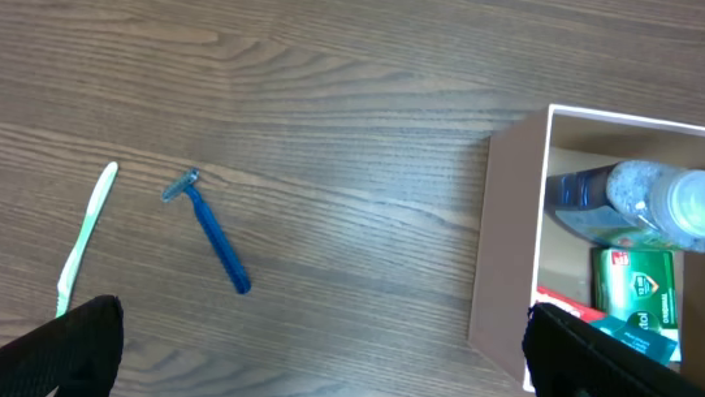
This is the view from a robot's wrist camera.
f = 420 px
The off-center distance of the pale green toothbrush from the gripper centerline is 8 inches to the left.
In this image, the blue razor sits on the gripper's left.
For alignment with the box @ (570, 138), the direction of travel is right.
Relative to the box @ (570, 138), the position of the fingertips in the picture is lower.
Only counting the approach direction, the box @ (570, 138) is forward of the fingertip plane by 10 inches.
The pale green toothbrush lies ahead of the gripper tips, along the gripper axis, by 10 inches.
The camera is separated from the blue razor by 15 inches.
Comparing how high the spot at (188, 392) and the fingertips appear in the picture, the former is lower.
